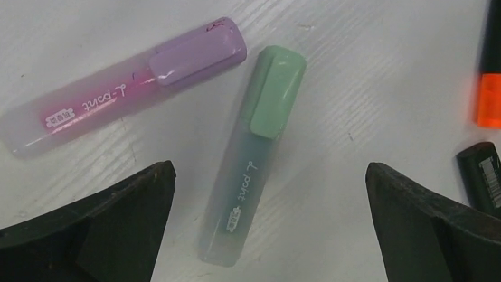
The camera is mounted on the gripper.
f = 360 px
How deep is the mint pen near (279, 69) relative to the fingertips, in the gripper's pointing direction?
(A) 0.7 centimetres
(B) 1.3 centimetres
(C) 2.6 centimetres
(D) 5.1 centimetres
D
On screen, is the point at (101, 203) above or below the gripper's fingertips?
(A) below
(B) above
A
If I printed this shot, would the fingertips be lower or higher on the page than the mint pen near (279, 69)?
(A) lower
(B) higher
A
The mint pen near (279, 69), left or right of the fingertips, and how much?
right 0.4 centimetres
